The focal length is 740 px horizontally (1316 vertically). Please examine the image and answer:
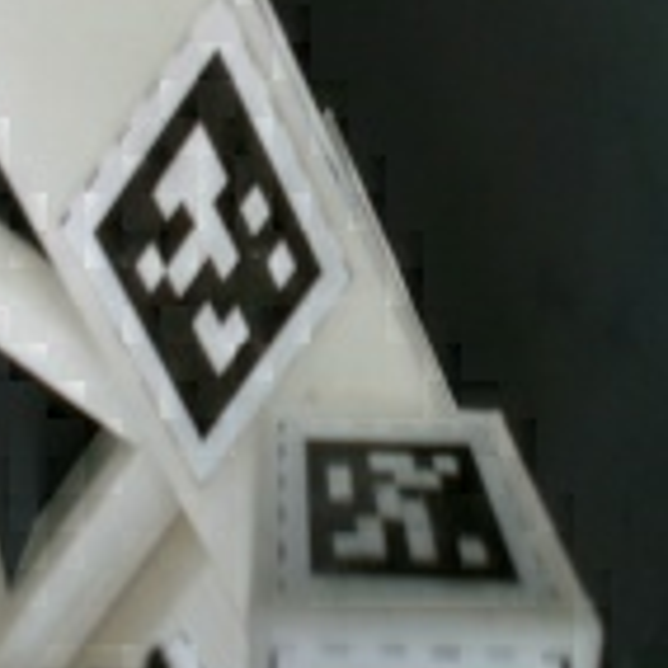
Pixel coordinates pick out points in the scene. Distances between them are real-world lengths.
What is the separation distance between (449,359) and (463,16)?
5.1cm

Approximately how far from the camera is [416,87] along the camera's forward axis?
0.623 ft

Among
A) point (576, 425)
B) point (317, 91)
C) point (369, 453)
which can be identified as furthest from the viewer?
point (576, 425)

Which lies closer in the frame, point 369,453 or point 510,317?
point 369,453

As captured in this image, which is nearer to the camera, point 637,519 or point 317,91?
point 317,91

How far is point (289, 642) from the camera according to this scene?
0.226ft

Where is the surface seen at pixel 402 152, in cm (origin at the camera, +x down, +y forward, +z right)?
(-2.6, 19.2, 1.8)

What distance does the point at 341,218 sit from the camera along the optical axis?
0.333ft

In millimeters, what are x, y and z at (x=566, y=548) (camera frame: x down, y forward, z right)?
(35, 216, 67)

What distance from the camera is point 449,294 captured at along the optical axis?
0.200m

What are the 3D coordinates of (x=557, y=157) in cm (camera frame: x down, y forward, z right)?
(-2.6, 19.6, 5.9)

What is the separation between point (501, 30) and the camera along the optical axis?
189 mm

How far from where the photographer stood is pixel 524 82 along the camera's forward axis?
0.192m

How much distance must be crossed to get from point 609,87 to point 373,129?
0.061 m

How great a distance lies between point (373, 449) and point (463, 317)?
0.375 feet

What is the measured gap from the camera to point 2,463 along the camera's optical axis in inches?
7.51

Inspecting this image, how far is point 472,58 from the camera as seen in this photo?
190 mm

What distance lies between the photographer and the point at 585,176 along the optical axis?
7.79 inches

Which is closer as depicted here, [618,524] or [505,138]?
[505,138]

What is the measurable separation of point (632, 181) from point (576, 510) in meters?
0.054

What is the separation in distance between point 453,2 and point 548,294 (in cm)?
5.2

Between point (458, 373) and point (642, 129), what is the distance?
59 mm

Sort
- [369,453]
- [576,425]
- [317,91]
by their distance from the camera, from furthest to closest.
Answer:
[576,425]
[317,91]
[369,453]
